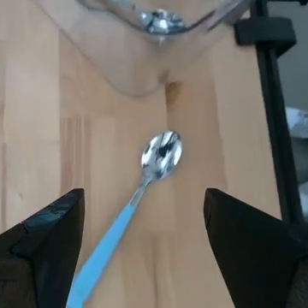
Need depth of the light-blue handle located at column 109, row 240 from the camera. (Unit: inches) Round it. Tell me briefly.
Maybe 8 inches.
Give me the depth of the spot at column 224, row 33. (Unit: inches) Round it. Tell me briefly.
Looks like 11 inches.
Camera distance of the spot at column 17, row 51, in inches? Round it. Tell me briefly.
About 9 inches.
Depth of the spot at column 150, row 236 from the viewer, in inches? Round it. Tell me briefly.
Approximately 9 inches.
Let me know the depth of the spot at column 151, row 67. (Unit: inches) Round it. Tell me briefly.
About 10 inches.
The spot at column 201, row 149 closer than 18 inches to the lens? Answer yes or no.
Yes
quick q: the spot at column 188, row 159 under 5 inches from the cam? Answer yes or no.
No
